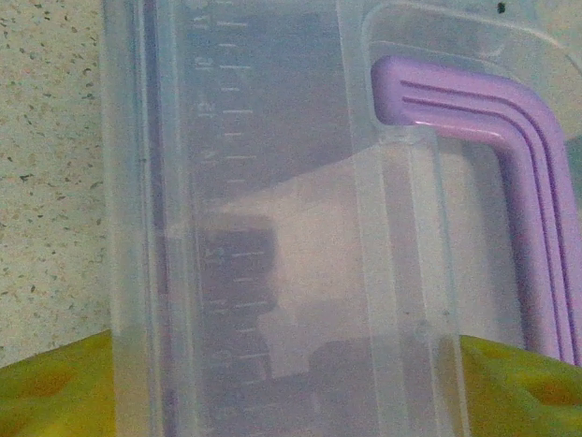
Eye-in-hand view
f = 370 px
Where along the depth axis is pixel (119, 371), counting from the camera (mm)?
79
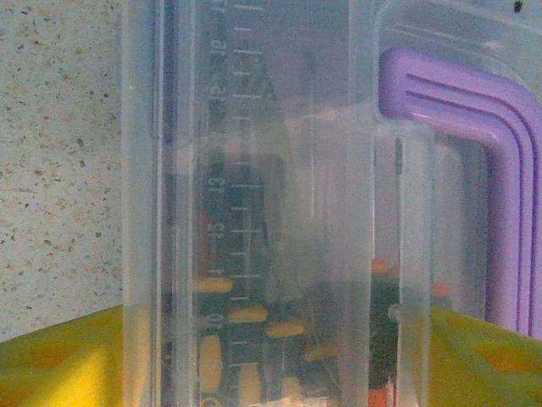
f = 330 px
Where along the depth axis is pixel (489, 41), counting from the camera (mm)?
227
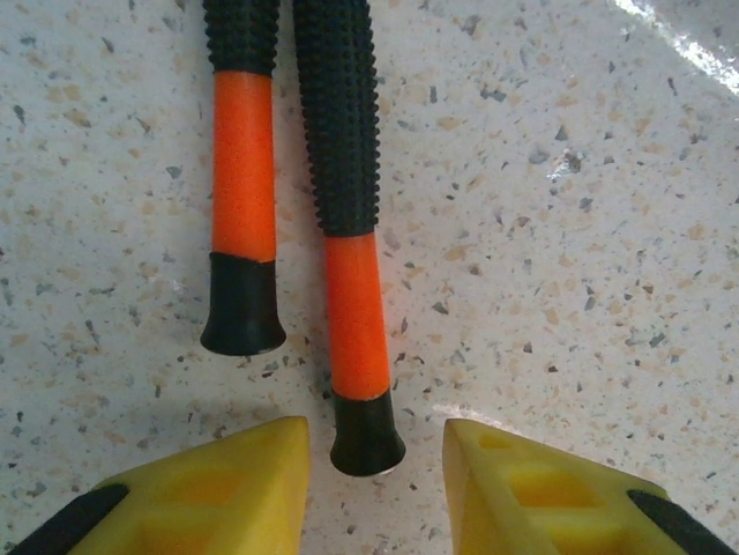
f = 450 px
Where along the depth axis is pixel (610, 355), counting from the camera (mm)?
103
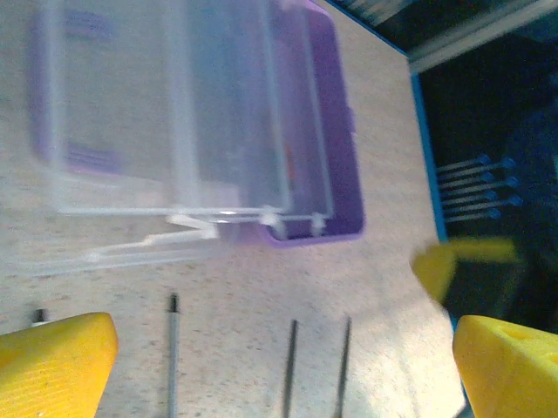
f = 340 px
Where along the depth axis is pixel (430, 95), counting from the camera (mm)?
752
